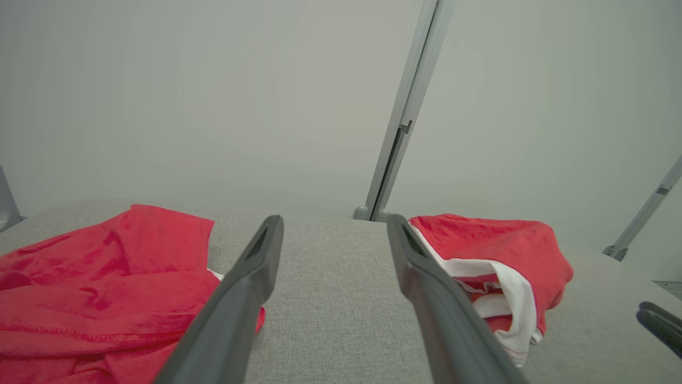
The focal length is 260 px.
viewer distance to the point at (588, 296) (centimetres): 36.1
the point at (111, 37) distance from the point at (377, 101) (centimetres): 57.8
nearer to lens (the point at (394, 196) / the point at (377, 101)): point at (377, 101)
the point at (111, 37)/the point at (535, 110) farther from lens: point at (535, 110)
the point at (595, 128) vs the point at (95, 76) nearer: point at (95, 76)
